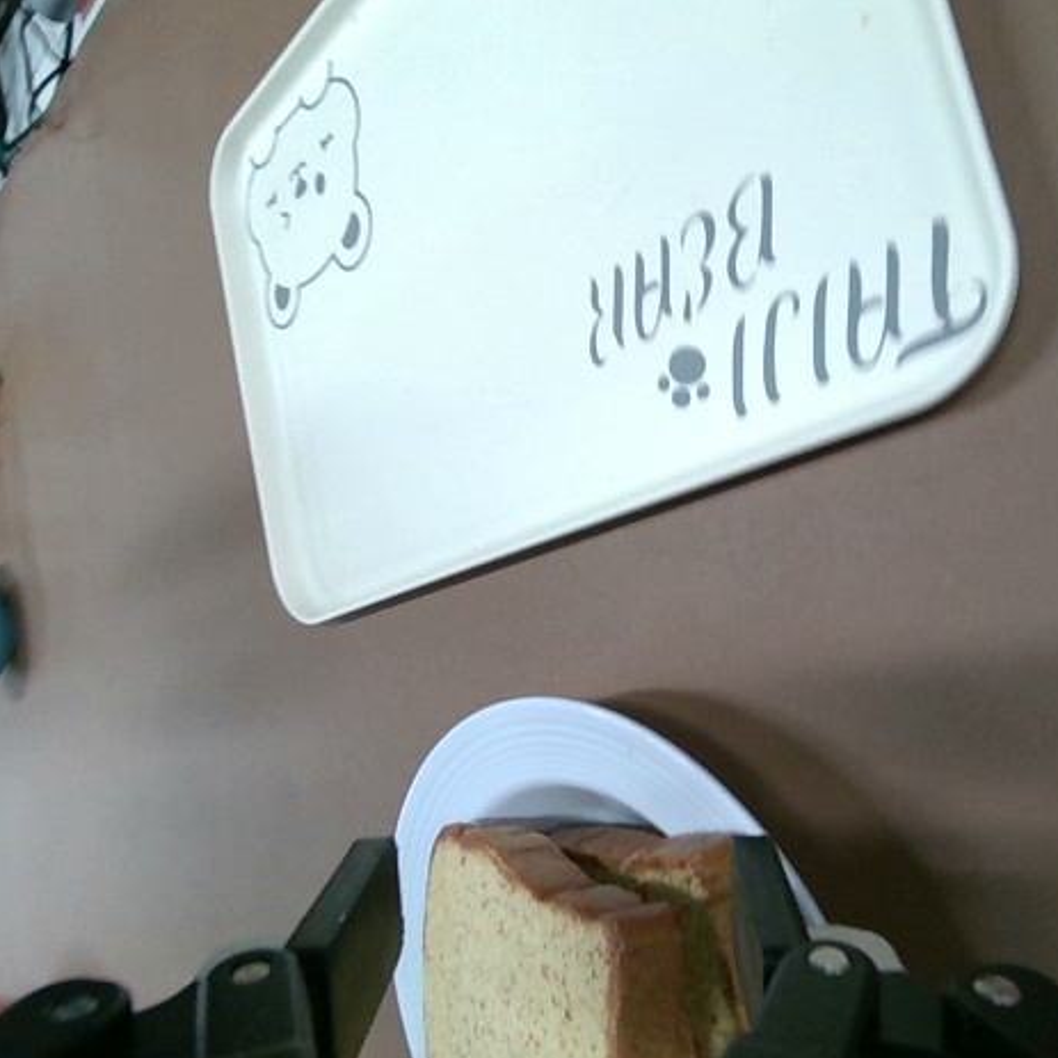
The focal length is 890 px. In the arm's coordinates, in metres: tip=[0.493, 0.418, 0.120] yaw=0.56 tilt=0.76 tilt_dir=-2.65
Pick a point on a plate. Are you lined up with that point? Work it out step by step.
Plate: pixel (529, 757)
Where the gripper would land if lowered vertically: (872, 735)
Offset right in the image ≈ -0.111 m
Offset up in the image ≈ -0.020 m
Image right, in the arm's axes = (cos(yaw), sin(yaw)) = (cos(0.56), sin(0.56)) = (0.847, 0.531)
Image up, in the arm's axes = (-sin(yaw), cos(yaw)) = (-0.531, 0.847)
Move = offset right × image right + offset up × image up = -0.111 × (0.847, 0.531) + (-0.020) × (-0.531, 0.847) = (-0.083, -0.076) m
Target = tip + move = (0.493, 0.418) + (-0.083, -0.076) = (0.410, 0.342) m
Distance to move = √((-0.083)² + (-0.076)²) = 0.113 m
Lined up (within 0.02 m)? 0.113 ≥ 0.02, so no
